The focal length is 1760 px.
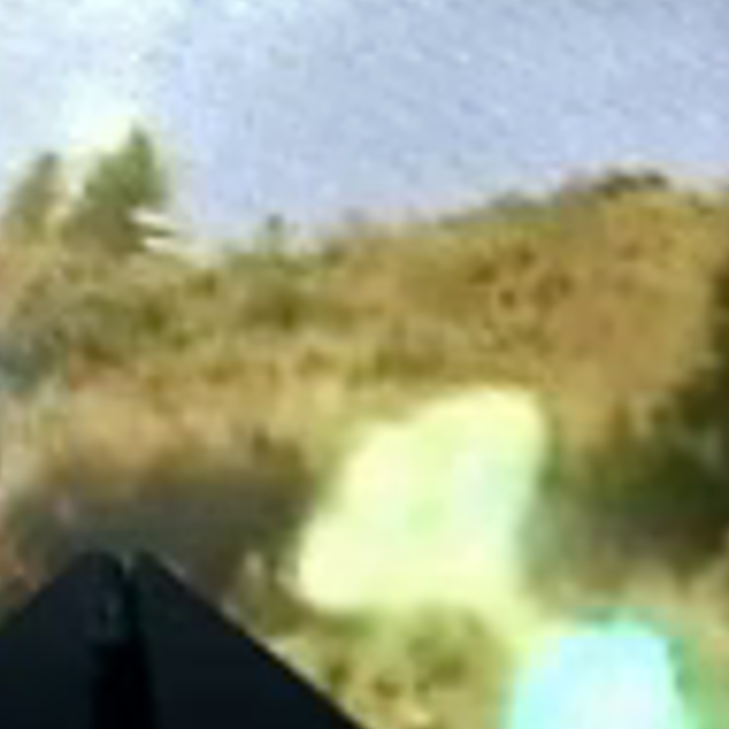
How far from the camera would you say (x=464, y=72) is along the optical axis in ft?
1.093

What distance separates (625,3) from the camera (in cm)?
33.4

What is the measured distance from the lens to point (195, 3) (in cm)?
33.4

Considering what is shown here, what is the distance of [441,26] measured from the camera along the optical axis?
334 mm

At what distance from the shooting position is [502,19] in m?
0.334

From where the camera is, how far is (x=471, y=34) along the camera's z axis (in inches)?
13.14

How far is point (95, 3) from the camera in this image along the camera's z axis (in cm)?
33.4
